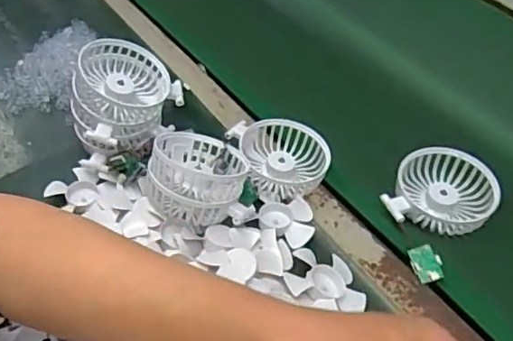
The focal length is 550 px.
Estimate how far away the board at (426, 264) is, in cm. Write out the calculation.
Edges: (420, 246), (432, 283)
True size ≈ 3.5 cm
Size in the image = √((432 − 420)² + (283 − 246)²) = 39 px
Depth = focal length × true size ÷ size in the image = 550 × 3.5 ÷ 39 = 49.4 cm
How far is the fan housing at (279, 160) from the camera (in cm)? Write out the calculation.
Edges: (227, 137), (323, 138)
True size ≈ 9.8 cm
Size in the image = √((323 − 227)² + (138 − 137)²) = 96 px
Depth = focal length × true size ÷ size in the image = 550 × 9.8 ÷ 96 = 56.1 cm
